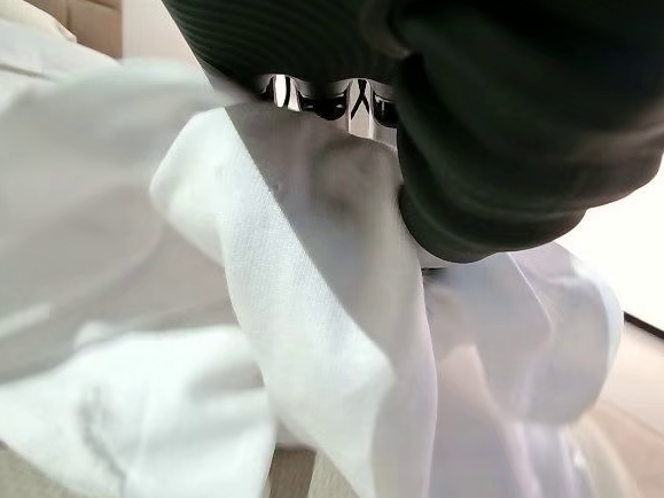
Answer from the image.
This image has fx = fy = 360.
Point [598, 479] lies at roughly 134 mm from the camera.
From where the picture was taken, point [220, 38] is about 65 mm away.
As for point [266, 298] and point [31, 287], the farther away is point [31, 287].
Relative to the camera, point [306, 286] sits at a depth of 68 mm.
